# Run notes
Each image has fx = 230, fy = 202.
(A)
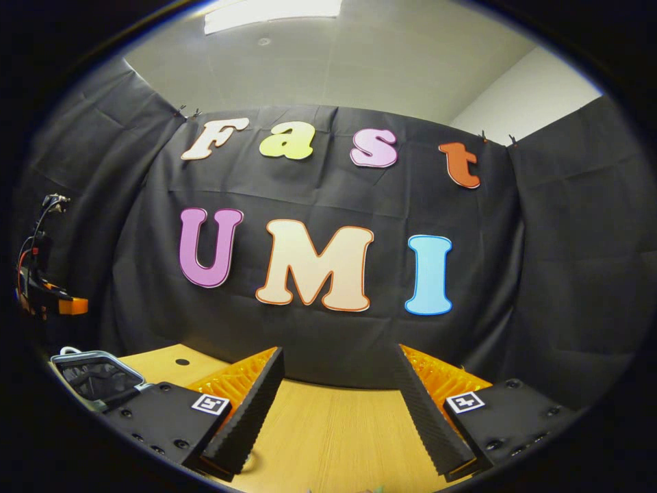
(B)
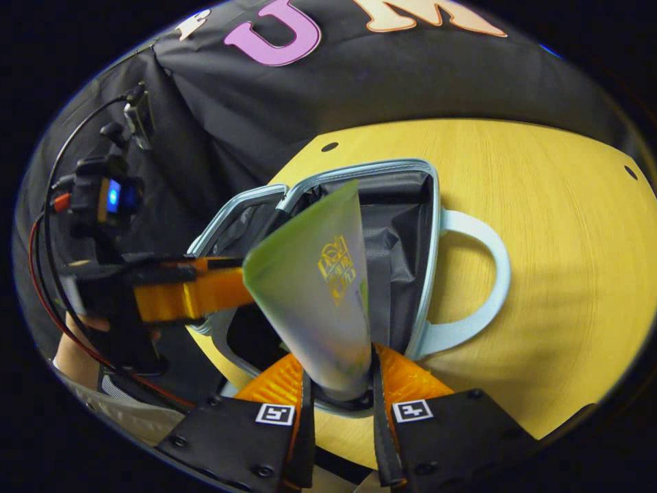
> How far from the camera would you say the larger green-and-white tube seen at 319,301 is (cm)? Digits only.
7.0
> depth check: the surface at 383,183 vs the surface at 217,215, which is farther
surface at 217,215
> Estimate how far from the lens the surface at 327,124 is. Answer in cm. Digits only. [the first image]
85.4
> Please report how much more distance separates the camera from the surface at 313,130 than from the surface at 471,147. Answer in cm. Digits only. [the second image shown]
32.7
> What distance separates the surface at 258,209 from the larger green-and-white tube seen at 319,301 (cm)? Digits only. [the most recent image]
38.2
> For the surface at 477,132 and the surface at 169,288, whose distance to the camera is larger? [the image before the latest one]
surface at 477,132
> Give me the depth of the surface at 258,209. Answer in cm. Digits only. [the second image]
41.2
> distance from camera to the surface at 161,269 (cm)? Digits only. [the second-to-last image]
69.0
